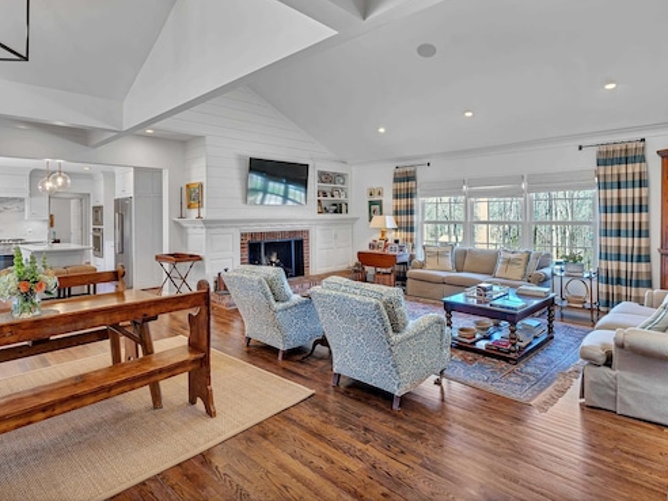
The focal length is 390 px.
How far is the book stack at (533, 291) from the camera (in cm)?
440.8
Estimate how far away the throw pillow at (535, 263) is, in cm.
563.7
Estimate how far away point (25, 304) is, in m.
2.48
